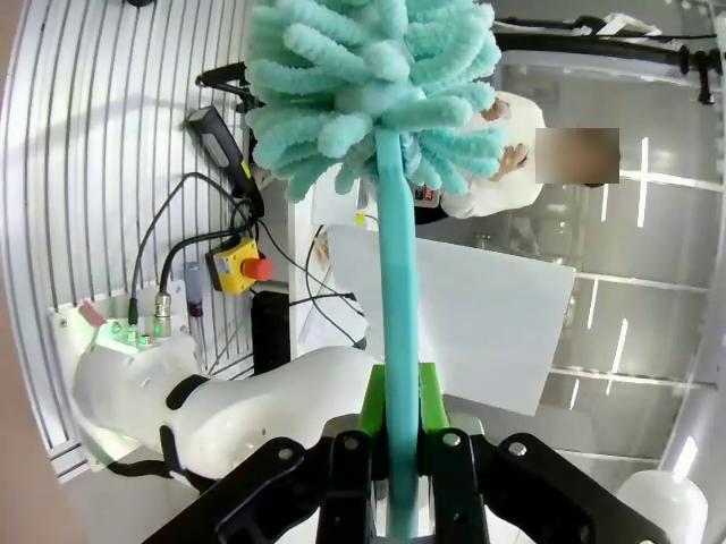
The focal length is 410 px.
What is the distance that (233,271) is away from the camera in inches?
25.99

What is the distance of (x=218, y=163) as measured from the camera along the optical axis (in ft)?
2.085

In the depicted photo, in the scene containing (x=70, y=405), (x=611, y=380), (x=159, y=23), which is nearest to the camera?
(x=70, y=405)

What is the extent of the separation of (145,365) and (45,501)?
0.207m

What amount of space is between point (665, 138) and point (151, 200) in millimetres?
2635

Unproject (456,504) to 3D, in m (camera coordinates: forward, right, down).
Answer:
(0.078, 0.020, 0.049)

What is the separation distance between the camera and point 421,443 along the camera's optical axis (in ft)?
0.360

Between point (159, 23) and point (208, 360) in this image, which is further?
point (208, 360)

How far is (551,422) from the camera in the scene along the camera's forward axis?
2.525 meters

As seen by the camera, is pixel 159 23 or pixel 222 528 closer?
pixel 222 528

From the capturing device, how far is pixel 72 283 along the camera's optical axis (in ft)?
1.417

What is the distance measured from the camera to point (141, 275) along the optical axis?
0.530 metres

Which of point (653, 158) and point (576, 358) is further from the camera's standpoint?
point (576, 358)

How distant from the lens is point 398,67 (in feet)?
0.323

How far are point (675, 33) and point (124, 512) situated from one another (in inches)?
117.53

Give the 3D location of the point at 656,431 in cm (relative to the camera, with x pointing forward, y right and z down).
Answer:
(215.7, 198.4, 103.6)

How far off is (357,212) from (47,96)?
63.5 cm

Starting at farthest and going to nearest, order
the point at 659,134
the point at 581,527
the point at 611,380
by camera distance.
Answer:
1. the point at 611,380
2. the point at 659,134
3. the point at 581,527

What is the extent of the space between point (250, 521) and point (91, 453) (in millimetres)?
550

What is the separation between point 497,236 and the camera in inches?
98.27

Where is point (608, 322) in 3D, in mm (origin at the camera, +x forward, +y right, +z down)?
(2264, 1537, 274)

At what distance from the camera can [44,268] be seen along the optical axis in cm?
39.4

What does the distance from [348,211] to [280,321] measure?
0.266 metres
